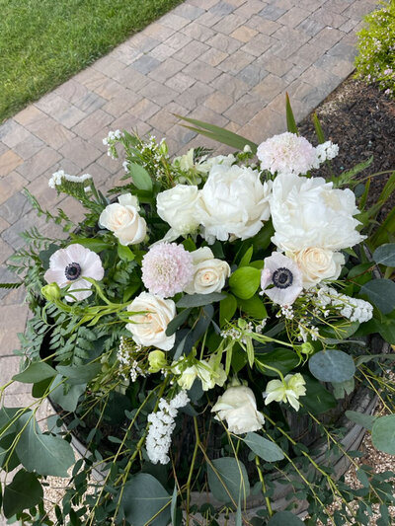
Seen from the camera, the eucalyptus leaf at 228,480 lies at a depth of 89.4 centimetres.
The real-world width of the eucalyptus leaf at 228,480 is close to 4.8 centimetres.
